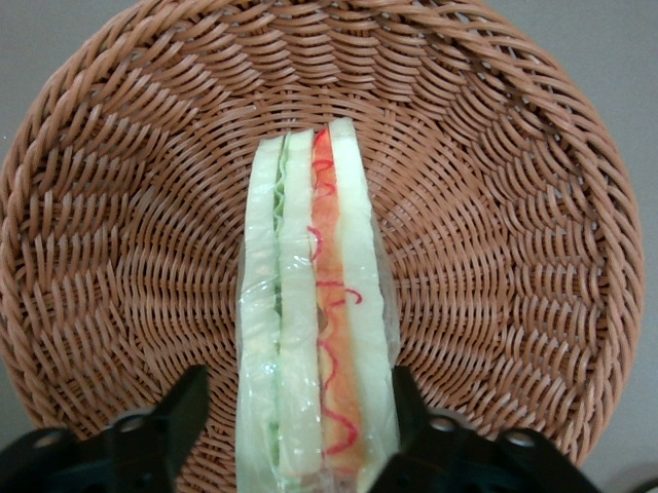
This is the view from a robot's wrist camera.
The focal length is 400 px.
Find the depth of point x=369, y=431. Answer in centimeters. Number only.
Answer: 11.8
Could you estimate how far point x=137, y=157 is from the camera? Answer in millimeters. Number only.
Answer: 204
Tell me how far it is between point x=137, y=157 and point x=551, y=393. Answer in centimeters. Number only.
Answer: 23.9
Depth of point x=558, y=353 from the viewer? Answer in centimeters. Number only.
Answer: 19.3
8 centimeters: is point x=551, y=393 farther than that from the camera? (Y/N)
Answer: Y
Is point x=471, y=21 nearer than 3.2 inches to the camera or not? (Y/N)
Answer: N
